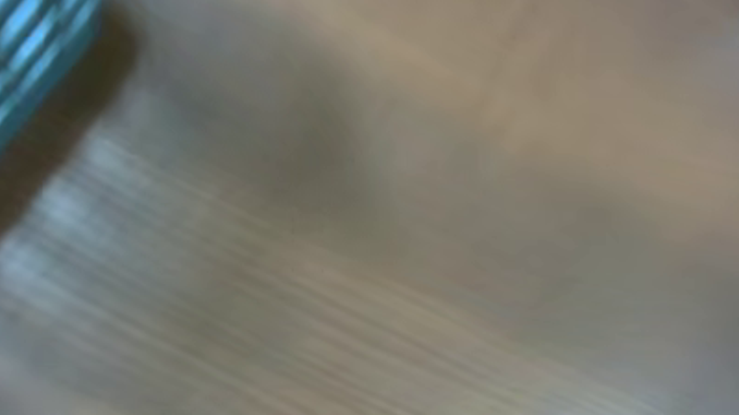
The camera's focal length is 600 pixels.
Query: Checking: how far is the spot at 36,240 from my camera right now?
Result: 31.2 cm
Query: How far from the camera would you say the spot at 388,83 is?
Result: 38.9 cm
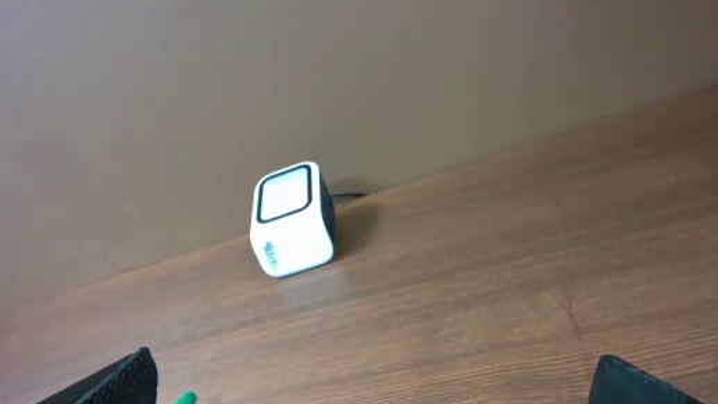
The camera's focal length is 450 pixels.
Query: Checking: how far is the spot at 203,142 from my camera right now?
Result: 62.9 cm
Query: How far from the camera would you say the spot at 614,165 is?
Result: 46.6 cm
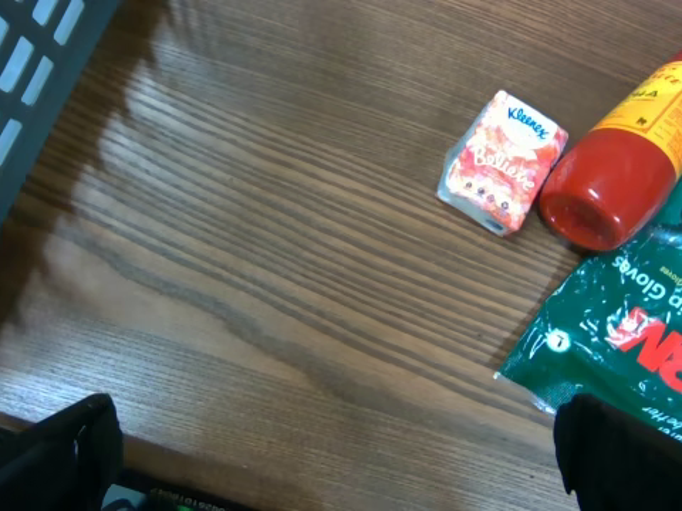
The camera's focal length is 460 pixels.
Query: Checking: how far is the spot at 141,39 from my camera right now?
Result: 29.7 cm
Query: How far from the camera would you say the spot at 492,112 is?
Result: 27.9 cm
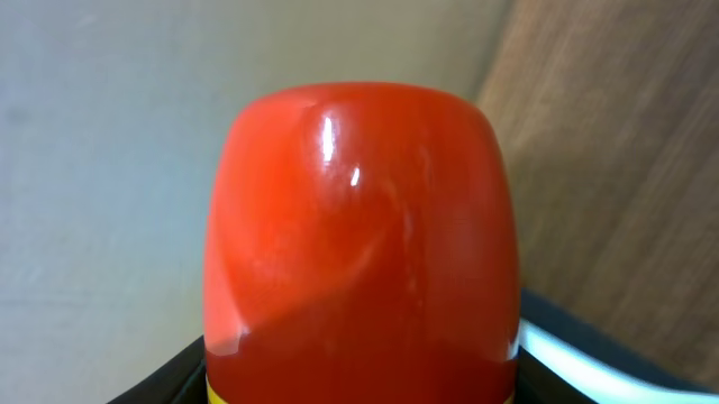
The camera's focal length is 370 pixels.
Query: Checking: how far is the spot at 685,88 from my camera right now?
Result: 13.1 cm
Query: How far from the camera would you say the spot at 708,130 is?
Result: 12.3 cm
